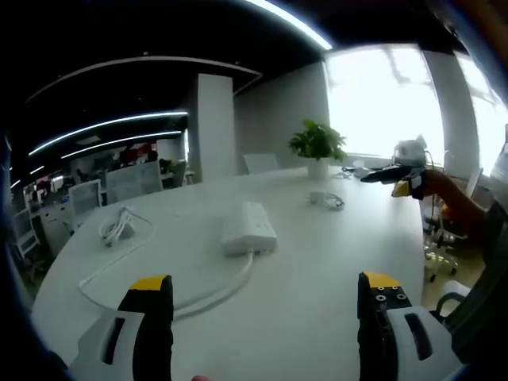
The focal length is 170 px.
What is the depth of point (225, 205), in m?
0.464
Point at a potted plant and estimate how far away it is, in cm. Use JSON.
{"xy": [318, 147], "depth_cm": 95.8}
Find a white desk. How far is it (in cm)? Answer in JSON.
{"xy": [318, 269], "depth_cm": 18.8}
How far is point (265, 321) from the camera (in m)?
0.123
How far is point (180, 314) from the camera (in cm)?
12.3
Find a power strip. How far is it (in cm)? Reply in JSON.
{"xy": [248, 228], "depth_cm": 26.6}
